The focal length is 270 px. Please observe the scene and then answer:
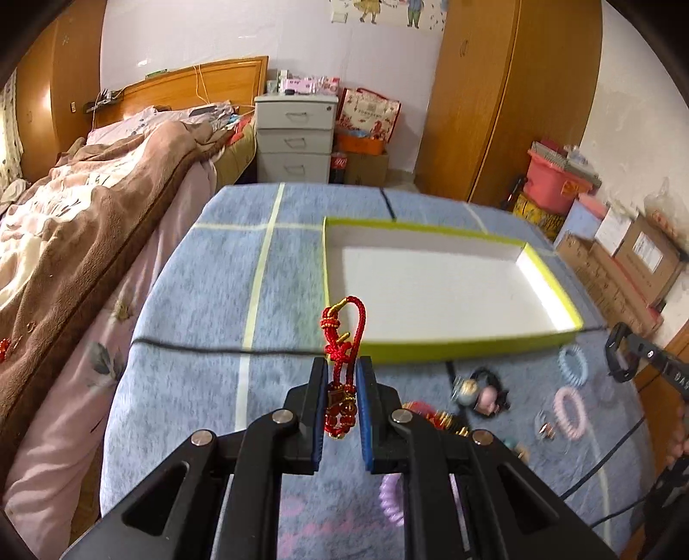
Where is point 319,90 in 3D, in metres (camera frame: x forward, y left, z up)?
(1.142, 0.118, 1.147)

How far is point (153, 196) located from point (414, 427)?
0.65 meters

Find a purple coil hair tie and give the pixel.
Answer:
[391,502]

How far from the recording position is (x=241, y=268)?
24.0 centimetres

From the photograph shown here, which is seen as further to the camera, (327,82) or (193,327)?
(327,82)

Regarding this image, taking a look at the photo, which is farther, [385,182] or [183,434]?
[385,182]

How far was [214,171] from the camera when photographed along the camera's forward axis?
746mm

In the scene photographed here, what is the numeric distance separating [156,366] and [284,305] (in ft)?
0.38

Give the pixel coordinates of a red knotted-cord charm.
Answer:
(342,366)

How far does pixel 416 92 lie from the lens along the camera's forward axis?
1.28 metres

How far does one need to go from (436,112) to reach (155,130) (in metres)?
1.47

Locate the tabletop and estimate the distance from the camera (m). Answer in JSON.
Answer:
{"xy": [194, 302], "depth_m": 0.205}

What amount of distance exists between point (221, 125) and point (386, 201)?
1.22 m

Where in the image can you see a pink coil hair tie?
[569,412]

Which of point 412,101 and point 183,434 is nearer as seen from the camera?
point 183,434

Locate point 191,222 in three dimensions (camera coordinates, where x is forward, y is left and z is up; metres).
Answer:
(0.547, 0.358, 0.177)

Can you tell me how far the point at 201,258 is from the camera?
9.58 inches

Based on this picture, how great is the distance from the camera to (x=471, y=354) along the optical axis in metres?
0.19

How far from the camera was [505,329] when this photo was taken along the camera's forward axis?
0.738 feet

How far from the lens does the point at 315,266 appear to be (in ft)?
0.84

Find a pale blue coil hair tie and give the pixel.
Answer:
[574, 365]

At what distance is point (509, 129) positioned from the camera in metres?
0.76
